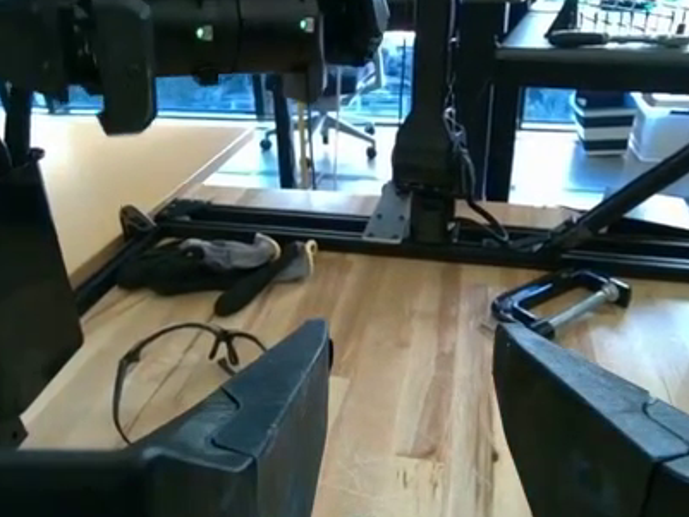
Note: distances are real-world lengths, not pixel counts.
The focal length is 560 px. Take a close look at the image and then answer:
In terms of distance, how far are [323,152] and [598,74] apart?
2585 millimetres

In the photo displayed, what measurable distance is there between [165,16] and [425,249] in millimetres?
472

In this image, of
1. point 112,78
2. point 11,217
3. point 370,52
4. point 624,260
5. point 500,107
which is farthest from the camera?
point 500,107

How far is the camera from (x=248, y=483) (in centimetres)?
5.8

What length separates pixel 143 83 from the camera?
222mm

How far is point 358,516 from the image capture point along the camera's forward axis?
1.295ft

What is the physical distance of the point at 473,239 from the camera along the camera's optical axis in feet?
2.315

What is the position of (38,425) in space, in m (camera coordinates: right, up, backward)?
(-0.263, -0.143, -0.478)

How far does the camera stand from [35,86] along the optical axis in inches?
10.05

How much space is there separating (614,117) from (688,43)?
7.988 feet

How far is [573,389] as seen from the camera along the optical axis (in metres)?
0.074

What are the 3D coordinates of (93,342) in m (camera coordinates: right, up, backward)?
(-0.259, -0.087, -0.575)

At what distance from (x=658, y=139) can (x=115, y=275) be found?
286.1cm

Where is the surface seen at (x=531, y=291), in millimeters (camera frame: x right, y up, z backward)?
(202, -35, -599)

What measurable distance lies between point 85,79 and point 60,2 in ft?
0.109

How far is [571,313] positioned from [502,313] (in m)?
0.068

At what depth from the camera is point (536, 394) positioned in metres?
0.083

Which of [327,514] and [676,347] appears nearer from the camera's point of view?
[327,514]

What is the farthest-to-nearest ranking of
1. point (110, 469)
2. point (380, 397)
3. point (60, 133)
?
point (60, 133)
point (380, 397)
point (110, 469)

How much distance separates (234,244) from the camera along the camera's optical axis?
69.6 cm

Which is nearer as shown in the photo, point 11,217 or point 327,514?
point 11,217

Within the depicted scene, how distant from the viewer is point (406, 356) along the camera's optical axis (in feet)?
1.777

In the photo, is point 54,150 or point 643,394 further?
point 54,150
